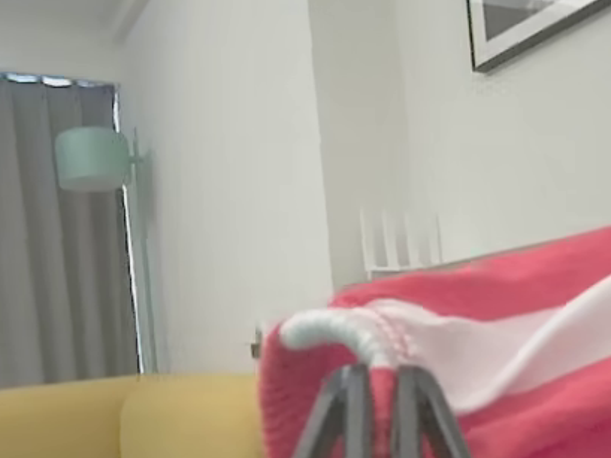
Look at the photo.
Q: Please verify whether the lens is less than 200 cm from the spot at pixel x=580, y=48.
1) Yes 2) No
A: 1)
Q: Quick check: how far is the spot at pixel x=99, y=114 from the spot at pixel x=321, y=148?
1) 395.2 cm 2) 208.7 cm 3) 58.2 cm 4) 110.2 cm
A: 2)
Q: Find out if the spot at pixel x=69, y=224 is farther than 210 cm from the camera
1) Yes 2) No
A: 1)
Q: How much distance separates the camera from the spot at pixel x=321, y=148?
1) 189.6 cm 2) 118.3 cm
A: 1)
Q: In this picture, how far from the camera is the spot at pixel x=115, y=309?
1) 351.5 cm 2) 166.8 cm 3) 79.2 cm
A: 1)
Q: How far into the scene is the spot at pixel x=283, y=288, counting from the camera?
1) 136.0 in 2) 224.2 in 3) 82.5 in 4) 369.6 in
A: 3)
